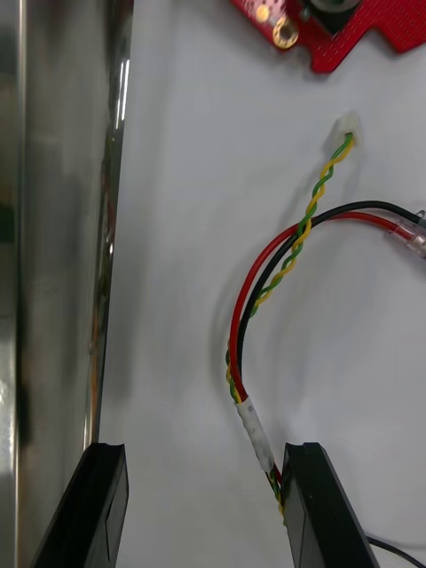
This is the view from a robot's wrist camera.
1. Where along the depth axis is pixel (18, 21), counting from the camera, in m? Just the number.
0.065
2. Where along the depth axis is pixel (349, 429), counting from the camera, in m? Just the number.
0.115
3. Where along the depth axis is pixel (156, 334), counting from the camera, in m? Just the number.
0.111
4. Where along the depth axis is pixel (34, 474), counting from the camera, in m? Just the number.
0.101
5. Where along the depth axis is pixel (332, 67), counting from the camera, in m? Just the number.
0.085
